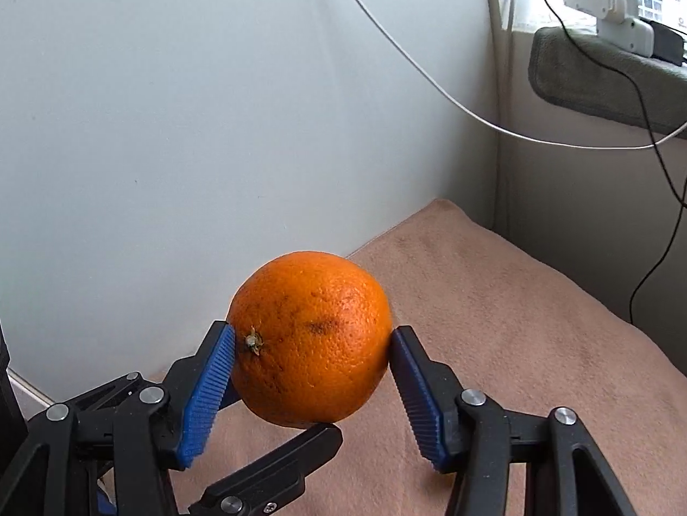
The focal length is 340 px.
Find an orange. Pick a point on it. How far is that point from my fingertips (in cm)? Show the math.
Where the fingertips would meet: at (311, 339), depth: about 12.9 cm
Orange: at (310, 318), depth: about 10.8 cm
Forward = object depth - fingertip depth = 10.8 - 12.9 = -2.1 cm
Right of the fingertips: about 0.0 cm
Down from the fingertips: about -1.3 cm
Total distance = sqrt(forward^2 + right^2 + down^2) = sqrt((-2.1)^2 + 0.0^2 + (-1.3)^2) = 2.5 cm
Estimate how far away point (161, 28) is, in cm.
16.1
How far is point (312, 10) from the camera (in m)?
0.202
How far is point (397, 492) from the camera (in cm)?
17.1
